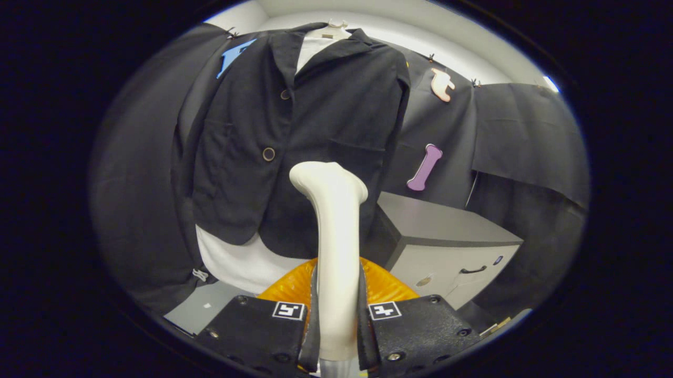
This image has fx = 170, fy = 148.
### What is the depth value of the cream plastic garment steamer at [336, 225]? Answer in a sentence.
The camera is 11.9 centimetres from the cream plastic garment steamer at [336, 225].

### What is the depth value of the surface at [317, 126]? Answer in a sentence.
The camera is 25.7 centimetres from the surface at [317, 126].

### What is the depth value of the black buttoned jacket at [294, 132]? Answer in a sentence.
The camera is 25.3 centimetres from the black buttoned jacket at [294, 132].

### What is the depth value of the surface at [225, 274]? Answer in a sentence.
The camera is 27.6 centimetres from the surface at [225, 274].

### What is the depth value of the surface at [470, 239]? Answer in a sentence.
The camera is 25.7 centimetres from the surface at [470, 239].

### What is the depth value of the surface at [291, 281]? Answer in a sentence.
The camera is 8.9 centimetres from the surface at [291, 281].

